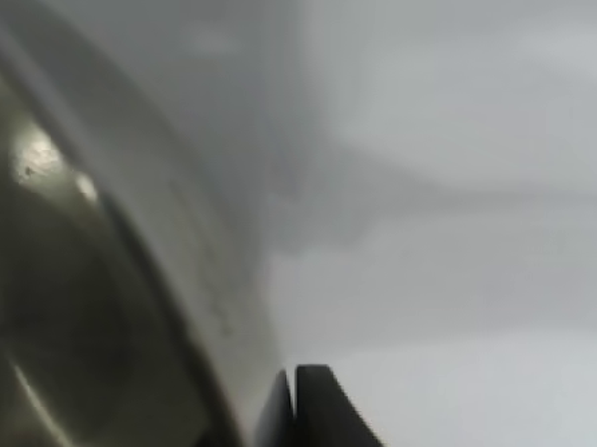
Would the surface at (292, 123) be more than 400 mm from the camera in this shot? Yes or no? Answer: No.
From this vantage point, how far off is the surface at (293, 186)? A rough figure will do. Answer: 171 mm.
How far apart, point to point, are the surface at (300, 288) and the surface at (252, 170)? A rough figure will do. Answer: 32 mm.
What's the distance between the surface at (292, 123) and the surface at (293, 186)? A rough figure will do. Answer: 15 mm.
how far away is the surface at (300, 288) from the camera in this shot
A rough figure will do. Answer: 175 mm.
